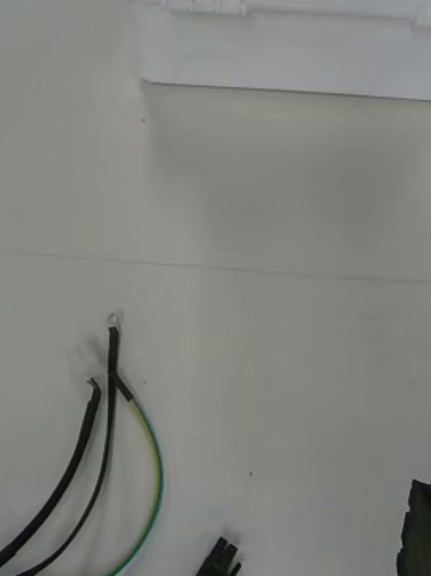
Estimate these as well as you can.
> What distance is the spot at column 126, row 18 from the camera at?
approx. 46.6 centimeters
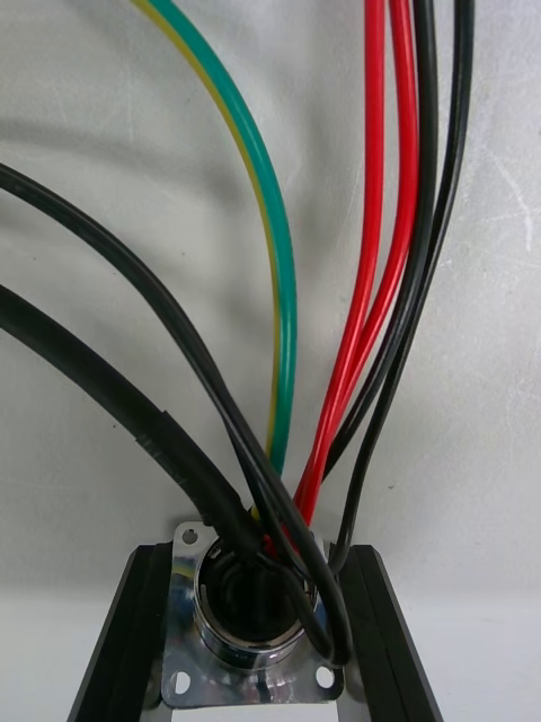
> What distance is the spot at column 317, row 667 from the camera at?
approx. 8.6 centimeters
